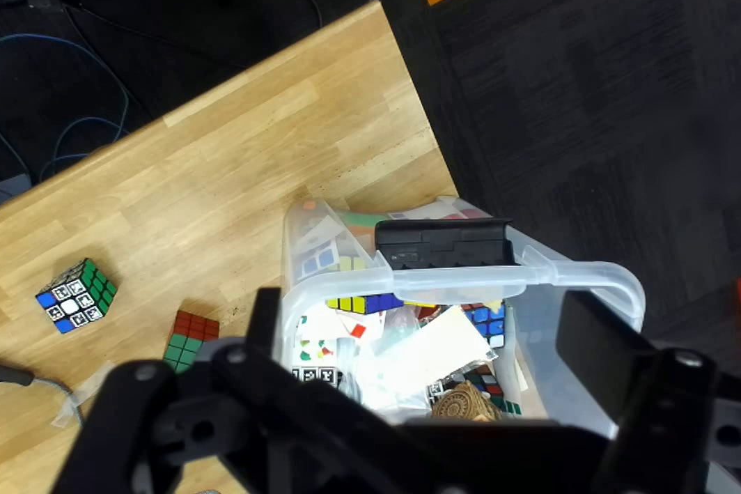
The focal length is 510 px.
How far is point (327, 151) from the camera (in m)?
0.614
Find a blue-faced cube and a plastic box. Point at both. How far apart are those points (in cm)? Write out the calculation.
Blue-faced cube: pixel (76, 296), depth ≈ 55.9 cm
Plastic box: pixel (327, 233), depth ≈ 50.4 cm
Difference in the image plane ≈ 28.2 cm
Depth difference = 55.9 − 50.4 = 5.5 cm
Distance = √(difference in the image plane² + depth difference²) = √(28.2² + 5.5²) = 28.7 cm
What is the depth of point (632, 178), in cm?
150.5
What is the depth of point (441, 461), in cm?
7.6
